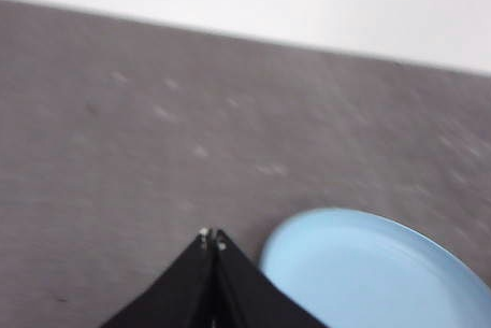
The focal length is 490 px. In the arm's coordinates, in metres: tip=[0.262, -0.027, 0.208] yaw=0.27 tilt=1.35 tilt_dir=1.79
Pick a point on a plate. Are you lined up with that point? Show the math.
Plate: at (376, 277)
Going straight down, the gripper lands: below the picture
Offset right in the picture ≈ 0.188 m
Offset up in the picture ≈ 0.193 m
Picture right, in the arm's axes = (cos(yaw), sin(yaw)) = (cos(0.27), sin(0.27)) = (0.964, 0.267)
Picture up, in the arm's axes = (-sin(yaw), cos(yaw)) = (-0.267, 0.964)
Move = offset right × picture right + offset up × picture up = 0.188 × (0.964, 0.267) + 0.193 × (-0.267, 0.964) = (0.130, 0.236) m
Target = tip + move = (0.262, -0.027) + (0.130, 0.236) = (0.392, 0.209) m
Length of the move = √(0.130² + 0.236²) = 0.269 m
Lined up (within 0.02 m)? 0.269 ≥ 0.02, so no
